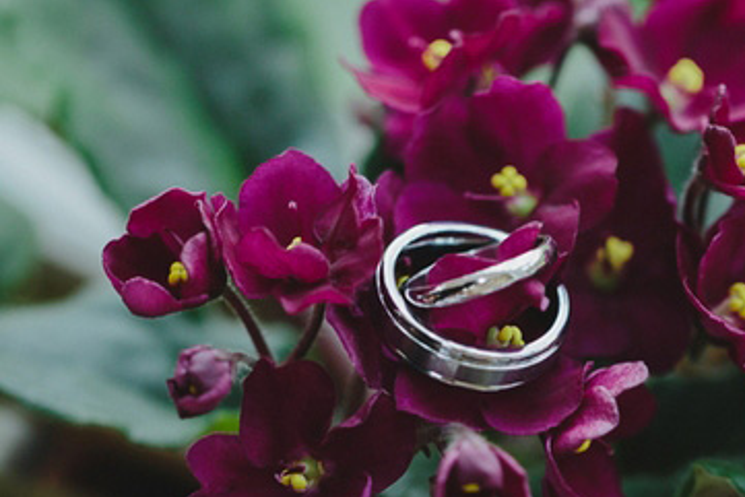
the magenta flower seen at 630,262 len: 29 mm.
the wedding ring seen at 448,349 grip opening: 21 mm.
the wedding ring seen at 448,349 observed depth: 217 mm.
